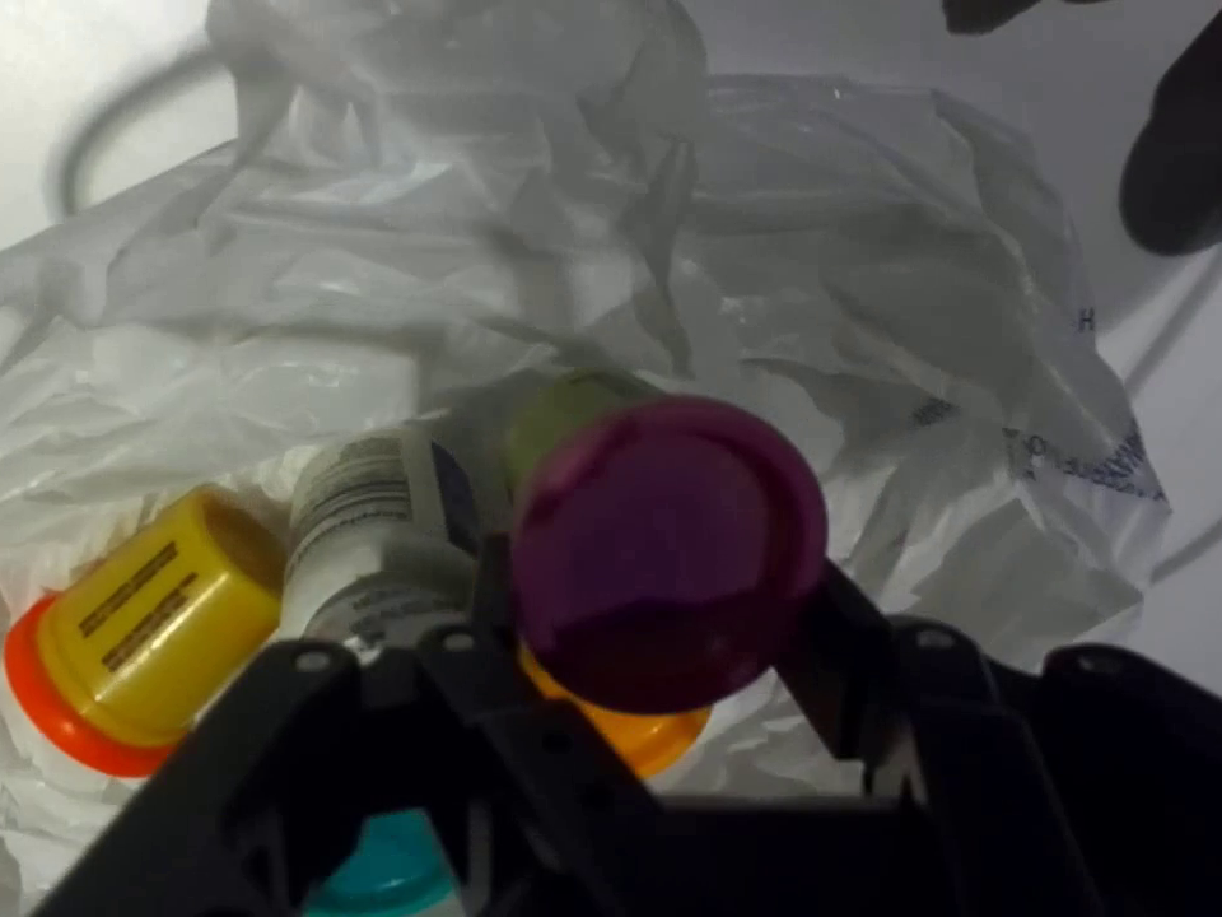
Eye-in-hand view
Would you mind estimating how wide the purple lid at (x=670, y=555) is? Tell me briefly.
Answer: 5.0 centimeters
What's the range from the camera to the purple lid at (x=670, y=555)? Answer in a sentence.
Answer: The camera is 15.1 centimeters from the purple lid at (x=670, y=555).
Please determine how far apart the purple lid at (x=670, y=555) and the yellow tub at (x=162, y=625) are. Tell me briefly.
Answer: Around 12.1 centimeters.
Let me know the depth of the yellow tub at (x=162, y=625). Tell me briefly.
Answer: 21.1 centimeters or so.
